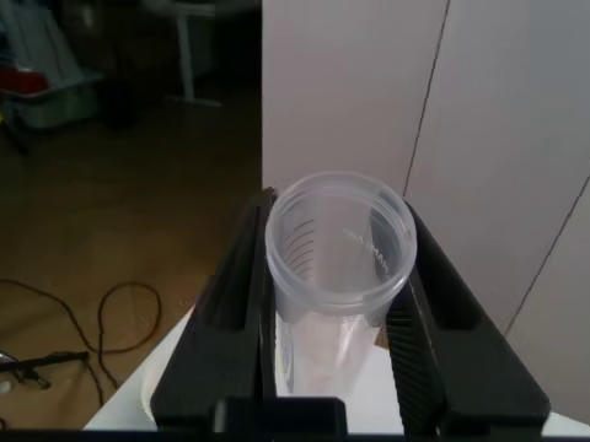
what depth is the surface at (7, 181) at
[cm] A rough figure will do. Its depth is about 216 centimeters.
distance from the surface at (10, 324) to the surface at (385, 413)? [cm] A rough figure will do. Roughly 150 centimeters.
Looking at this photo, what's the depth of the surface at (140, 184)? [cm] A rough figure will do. That's 218 centimeters.
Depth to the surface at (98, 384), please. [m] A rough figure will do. The surface at (98, 384) sits about 1.19 meters away.
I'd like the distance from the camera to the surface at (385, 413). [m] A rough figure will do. It's about 0.38 meters away.
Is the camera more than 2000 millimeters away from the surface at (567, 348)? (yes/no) No.
